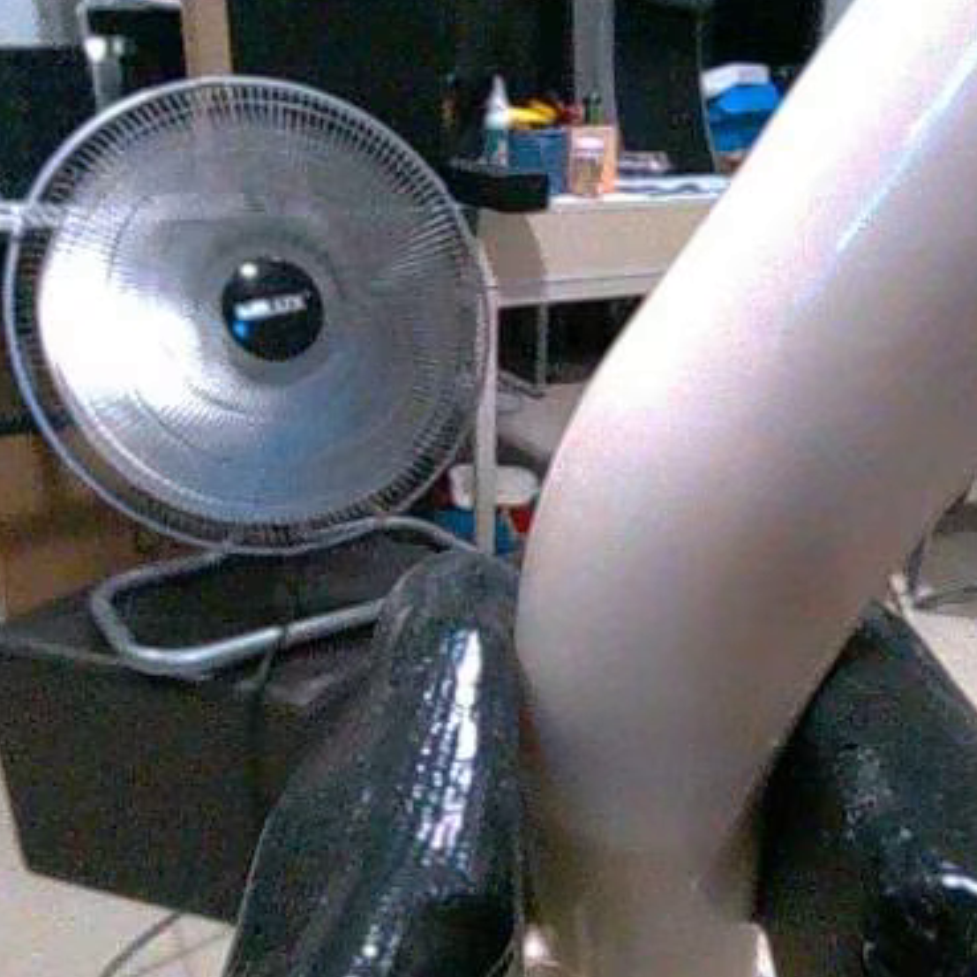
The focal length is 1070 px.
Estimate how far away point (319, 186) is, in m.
0.957
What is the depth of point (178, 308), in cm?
92.3
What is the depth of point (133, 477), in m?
0.914
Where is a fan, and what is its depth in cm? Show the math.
Location: (250, 281)
Edges: (175, 85), (346, 626)
Size in the image = sqrt((346 - 175)**2 + (626 - 85)**2) = 567 px
Physical size ~ 49.2 cm
Depth = focal length * physical size / size in the image = 1070 * 49.2 / 567 = 92.8 cm
